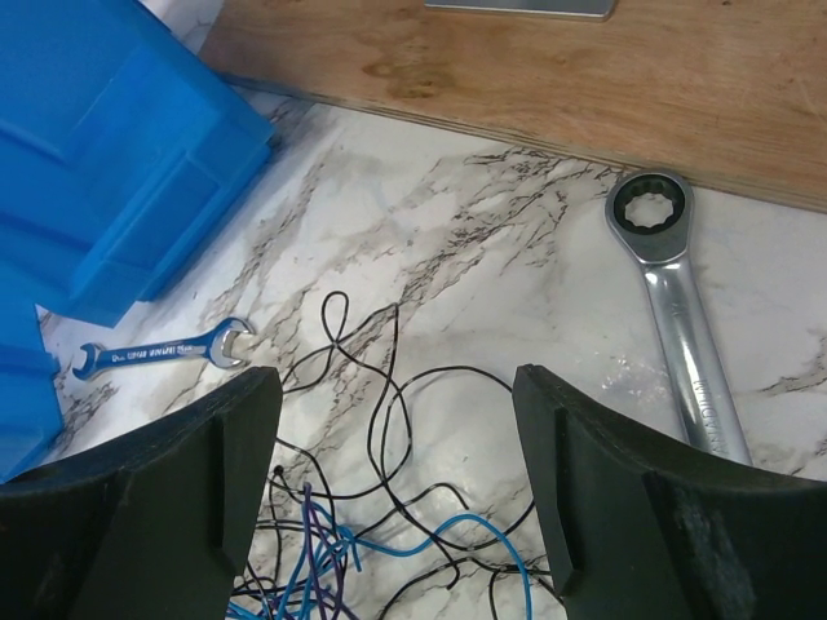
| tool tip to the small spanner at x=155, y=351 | 21.7 centimeters |
